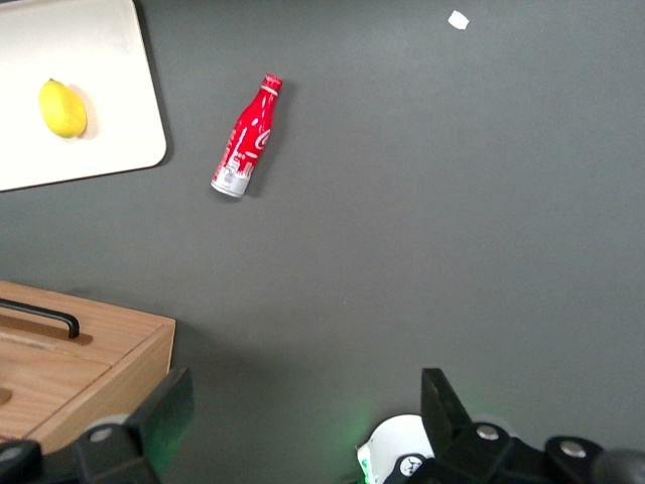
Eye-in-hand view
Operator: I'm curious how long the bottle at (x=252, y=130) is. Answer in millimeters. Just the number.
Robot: 185
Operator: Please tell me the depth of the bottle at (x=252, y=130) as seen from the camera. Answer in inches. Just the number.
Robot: 22.2
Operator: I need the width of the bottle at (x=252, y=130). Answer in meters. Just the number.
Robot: 0.051
